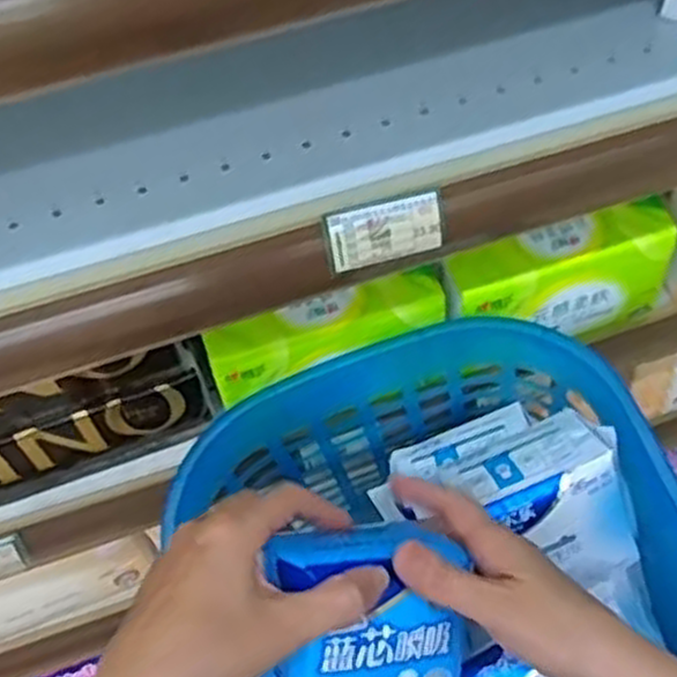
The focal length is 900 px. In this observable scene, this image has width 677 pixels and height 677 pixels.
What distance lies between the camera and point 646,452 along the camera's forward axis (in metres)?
0.515

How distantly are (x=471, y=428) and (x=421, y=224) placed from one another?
0.207 metres

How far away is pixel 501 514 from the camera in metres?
0.504

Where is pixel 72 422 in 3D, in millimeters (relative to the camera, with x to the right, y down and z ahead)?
(-164, 54, 568)

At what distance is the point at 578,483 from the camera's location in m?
0.507

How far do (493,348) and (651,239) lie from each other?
0.410 feet

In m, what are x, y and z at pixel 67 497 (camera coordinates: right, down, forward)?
(-0.182, 0.109, 0.612)

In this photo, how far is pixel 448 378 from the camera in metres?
0.612

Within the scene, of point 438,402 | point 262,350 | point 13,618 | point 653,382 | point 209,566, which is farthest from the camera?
point 653,382

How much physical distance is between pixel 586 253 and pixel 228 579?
0.328m

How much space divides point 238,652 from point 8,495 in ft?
0.952

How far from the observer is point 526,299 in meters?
0.581

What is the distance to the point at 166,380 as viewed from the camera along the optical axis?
0.567m

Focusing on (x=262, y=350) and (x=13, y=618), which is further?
(x=13, y=618)

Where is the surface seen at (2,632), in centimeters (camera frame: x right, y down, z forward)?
(-27.1, 23.9, 72.0)

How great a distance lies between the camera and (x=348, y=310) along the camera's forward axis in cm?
56.5

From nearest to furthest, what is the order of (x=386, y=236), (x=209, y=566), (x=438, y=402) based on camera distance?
(x=209, y=566), (x=386, y=236), (x=438, y=402)

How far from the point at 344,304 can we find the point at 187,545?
0.718 feet

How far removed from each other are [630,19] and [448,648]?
1.249 ft

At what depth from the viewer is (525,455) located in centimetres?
52.9

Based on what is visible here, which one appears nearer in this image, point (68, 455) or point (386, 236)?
point (386, 236)

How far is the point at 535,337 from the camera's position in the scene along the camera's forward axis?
0.552 metres

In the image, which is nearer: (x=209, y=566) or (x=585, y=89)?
(x=209, y=566)
